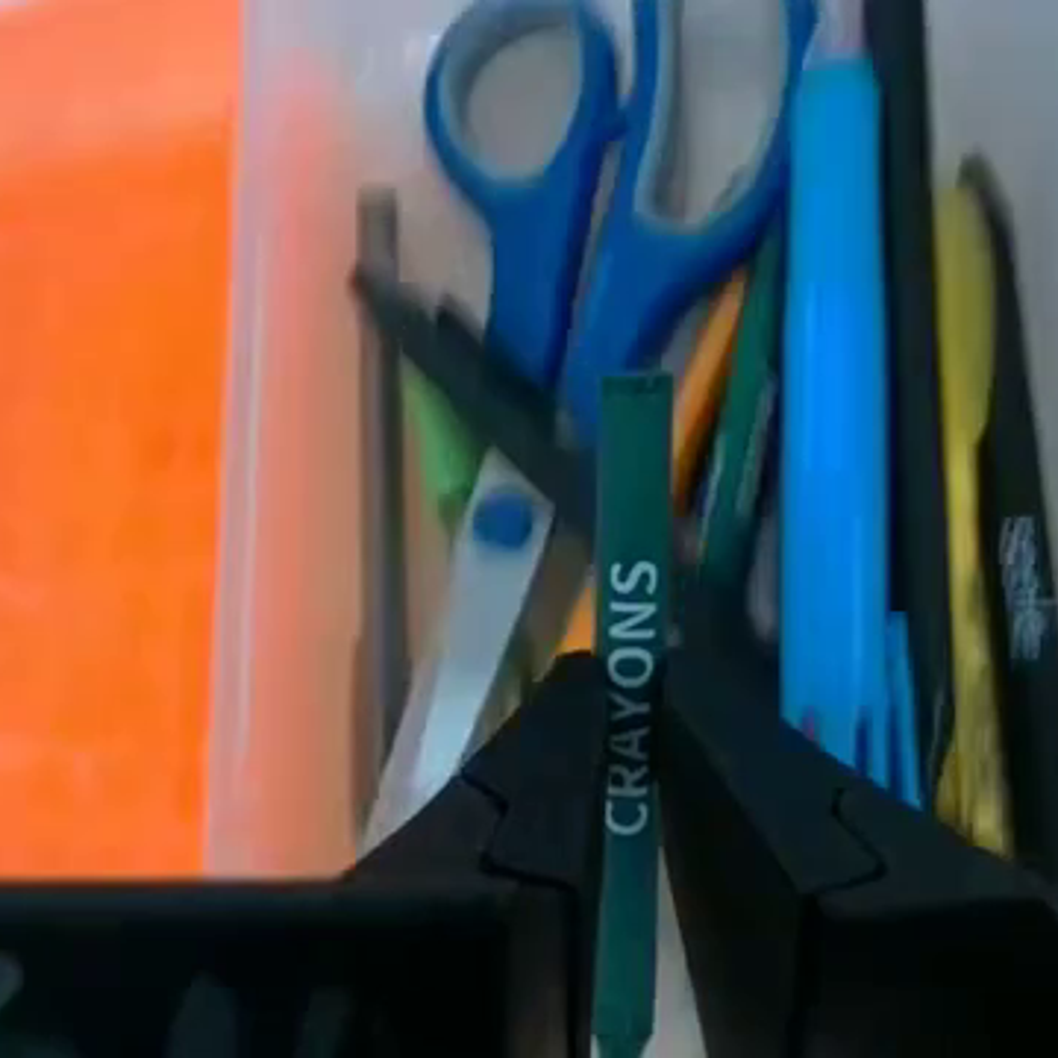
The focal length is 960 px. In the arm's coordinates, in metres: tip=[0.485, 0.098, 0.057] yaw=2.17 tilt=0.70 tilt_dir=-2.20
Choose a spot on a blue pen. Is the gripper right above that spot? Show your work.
Blue pen: pixel (833, 465)
Where the gripper would land: (703, 747)
Error right in the image ≈ 0.024 m
Error up in the image ≈ 0.036 m
Image right, in the arm's axes = (cos(yaw), sin(yaw)) = (cos(2.17), sin(2.17)) = (-0.564, 0.826)
Image up, in the arm's axes = (-sin(yaw), cos(yaw)) = (-0.826, -0.564)
Move = error right × image right + error up × image up = 0.024 × (-0.564, 0.826) + 0.036 × (-0.826, -0.564) = (-0.043, 0.000) m
Target = tip + move = (0.485, 0.098) + (-0.043, 0.000) = (0.442, 0.098) m
Length of the move = √((-0.043)² + 0.000²) = 0.043 m
Lined up (within 0.02 m)? 0.043 ≥ 0.02, so no
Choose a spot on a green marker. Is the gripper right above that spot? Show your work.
Green marker: pixel (639, 395)
Where the gripper would land: (703, 747)
Error right in the image ≈ 0.004 m
Error up in the image ≈ 0.031 m
Image right, in the arm's axes = (cos(yaw), sin(yaw)) = (cos(2.17), sin(2.17)) = (-0.564, 0.826)
Image up, in the arm's axes = (-sin(yaw), cos(yaw)) = (-0.826, -0.564)
Move = error right × image right + error up × image up = 0.004 × (-0.564, 0.826) + 0.031 × (-0.826, -0.564) = (-0.028, -0.014) m
Target = tip + move = (0.485, 0.098) + (-0.028, -0.014) = (0.457, 0.084) m
Length of the move = √((-0.028)² + (-0.014)²) = 0.031 m
Lined up (within 0.02 m)? 0.031 ≥ 0.02, so no
